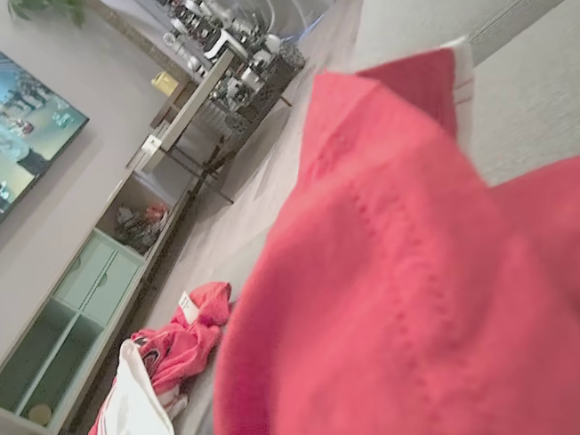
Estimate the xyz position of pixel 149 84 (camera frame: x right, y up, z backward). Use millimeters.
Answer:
(-981, 919, -3124)

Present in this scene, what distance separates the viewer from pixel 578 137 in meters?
0.223

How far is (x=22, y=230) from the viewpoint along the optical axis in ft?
7.123

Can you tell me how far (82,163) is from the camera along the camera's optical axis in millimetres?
2544

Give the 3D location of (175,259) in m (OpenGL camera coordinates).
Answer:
(-0.641, -0.239, -2.467)

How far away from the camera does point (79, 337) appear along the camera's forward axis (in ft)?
6.704

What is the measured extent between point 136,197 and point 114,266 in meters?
0.525

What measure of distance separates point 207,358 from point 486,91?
329 mm

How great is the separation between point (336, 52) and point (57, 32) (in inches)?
71.23

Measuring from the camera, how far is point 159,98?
313.0 centimetres

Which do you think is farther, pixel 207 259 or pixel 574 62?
pixel 207 259

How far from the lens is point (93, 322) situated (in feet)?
6.530

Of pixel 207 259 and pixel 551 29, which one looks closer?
pixel 551 29

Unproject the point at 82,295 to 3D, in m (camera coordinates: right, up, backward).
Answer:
(-0.962, -0.364, -1.996)

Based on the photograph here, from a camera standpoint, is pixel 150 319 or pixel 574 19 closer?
pixel 574 19

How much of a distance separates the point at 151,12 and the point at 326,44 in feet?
5.191

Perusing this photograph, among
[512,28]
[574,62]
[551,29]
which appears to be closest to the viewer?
[574,62]

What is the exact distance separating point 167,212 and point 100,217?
1.275ft

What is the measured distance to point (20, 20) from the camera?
8.775 feet

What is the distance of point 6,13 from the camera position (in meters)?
2.632

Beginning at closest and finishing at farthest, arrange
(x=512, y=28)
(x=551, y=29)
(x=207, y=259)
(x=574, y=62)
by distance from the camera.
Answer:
(x=574, y=62) < (x=551, y=29) < (x=512, y=28) < (x=207, y=259)

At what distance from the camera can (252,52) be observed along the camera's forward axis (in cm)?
267.6

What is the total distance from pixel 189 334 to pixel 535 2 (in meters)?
0.449
